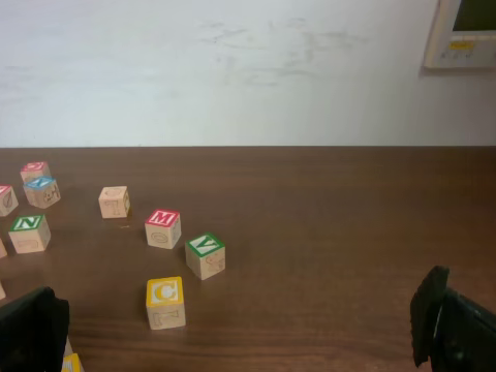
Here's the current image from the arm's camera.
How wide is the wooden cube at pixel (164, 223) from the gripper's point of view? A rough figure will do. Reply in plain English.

I'd put it at 4 cm.

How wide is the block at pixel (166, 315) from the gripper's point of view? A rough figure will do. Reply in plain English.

I'd put it at 3 cm.

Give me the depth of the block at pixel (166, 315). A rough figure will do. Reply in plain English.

It's about 28 cm away.

